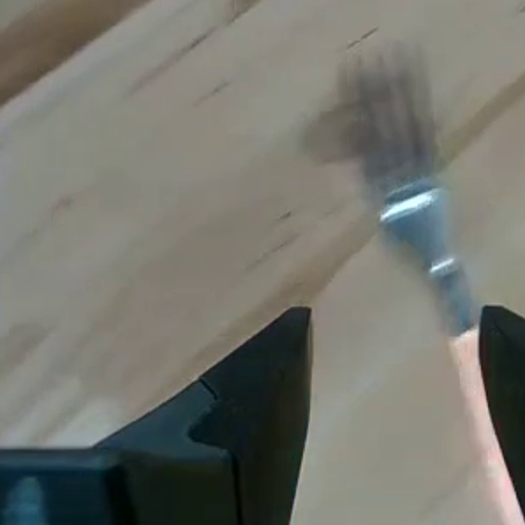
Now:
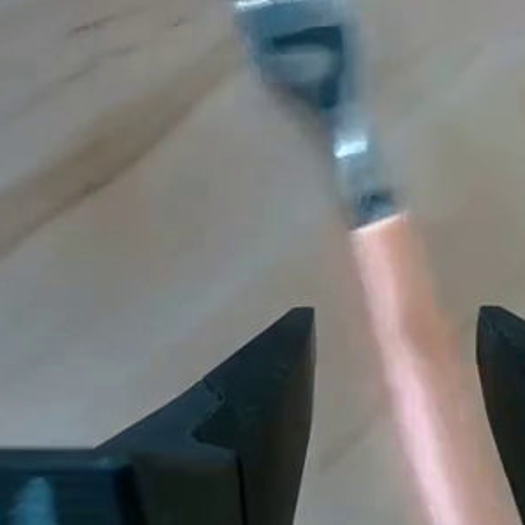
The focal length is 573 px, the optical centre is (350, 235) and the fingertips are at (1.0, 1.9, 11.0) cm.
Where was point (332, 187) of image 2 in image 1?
[437, 311]
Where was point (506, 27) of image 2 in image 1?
out of view
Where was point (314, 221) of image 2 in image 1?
[425, 335]
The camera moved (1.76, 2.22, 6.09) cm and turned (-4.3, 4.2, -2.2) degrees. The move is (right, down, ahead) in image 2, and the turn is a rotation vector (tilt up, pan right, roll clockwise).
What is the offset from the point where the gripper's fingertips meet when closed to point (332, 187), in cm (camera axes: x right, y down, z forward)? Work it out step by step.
Same point in image 1: (437, 311)
Lens distortion: small
Without the rotation = (437, 311) rotated by (4.3, -4.2, 2.2) degrees = (392, 270)
Shift in y = 270 − 187 = 83 px
Pixels from centre = 270 − 235 = 35 px
Depth = (focal length × move down − pixels from centre × move ahead) / shift = (573 × 2.22 − 35 × 6.09) / 83 = (1272.06 − 213.15) / 83 = 1058.91 / 83 = 12.8 cm
Right of the camera = (x − centre x) × depth / focal length = (332 − 350) × 12.8 / 573 = -0.4 cm
Down from the camera = (y − centre y) × depth / focal length = (187 − 235) × 12.8 / 573 = -1.1 cm
From the fingertips = (right, down, depth) − fingertips = (-0.4, -1.1, 12.8) − (1.0, 1.9, 11.0) = (-1.4, -3.0, 1.8) cm
If I closed now, would that point be between the fingertips? no
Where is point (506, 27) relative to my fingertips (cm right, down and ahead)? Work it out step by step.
Same point in image 1: out of view, so can't triangulate
Depth by eye ≈ 14.2 cm
Right of the camera = (x − centre x) × depth / focal length = (506 − 350) × 14.2 / 573 = 3.9 cm
Down from the camera = (y − centre y) × depth / focal length = (27 − 235) × 14.2 / 573 = -5.2 cm
From the fingertips = (right, down, depth) − fingertips = (3.9, -5.2, 14.2) − (1.0, 1.9, 11.0) = (2.9, -7.1, 3.2) cm
If I closed now, would that point be between the fingertips? no
